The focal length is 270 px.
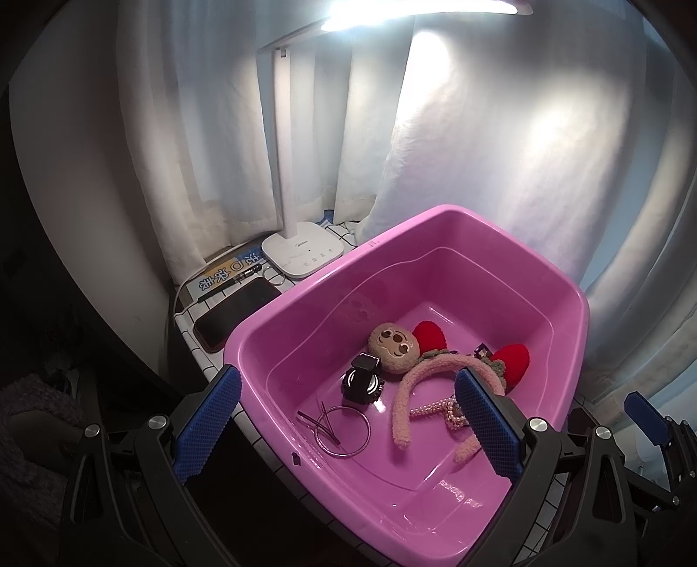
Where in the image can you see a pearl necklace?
[436,408]

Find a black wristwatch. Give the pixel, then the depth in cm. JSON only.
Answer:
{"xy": [363, 380], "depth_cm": 31.4}

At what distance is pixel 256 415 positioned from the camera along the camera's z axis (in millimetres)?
156

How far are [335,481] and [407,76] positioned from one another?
0.409m

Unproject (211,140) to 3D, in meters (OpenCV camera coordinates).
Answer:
(-0.242, -0.266, 0.374)

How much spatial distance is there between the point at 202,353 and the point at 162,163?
0.313 meters

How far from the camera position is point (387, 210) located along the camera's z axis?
0.392m

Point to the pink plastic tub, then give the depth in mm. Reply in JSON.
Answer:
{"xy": [566, 297], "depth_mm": 256}

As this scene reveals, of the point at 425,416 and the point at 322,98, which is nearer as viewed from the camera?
the point at 425,416

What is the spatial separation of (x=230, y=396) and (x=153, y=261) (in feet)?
1.648

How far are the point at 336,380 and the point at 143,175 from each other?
431mm

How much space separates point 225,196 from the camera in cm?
46.2

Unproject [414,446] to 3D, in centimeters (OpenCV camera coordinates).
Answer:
(8.7, 20.3, 30.0)

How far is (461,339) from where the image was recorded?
40.6 centimetres

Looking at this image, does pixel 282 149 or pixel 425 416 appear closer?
pixel 425 416

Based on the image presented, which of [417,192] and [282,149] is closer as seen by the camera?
[417,192]

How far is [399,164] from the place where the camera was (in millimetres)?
329

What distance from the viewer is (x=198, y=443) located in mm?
68

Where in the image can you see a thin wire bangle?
(344, 430)

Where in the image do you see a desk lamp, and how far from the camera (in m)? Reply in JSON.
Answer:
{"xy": [303, 255], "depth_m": 0.514}

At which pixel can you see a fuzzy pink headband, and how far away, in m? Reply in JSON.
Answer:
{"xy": [403, 400], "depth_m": 0.322}

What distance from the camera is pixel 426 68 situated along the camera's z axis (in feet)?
0.761

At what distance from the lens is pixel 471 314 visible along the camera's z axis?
1.291 ft
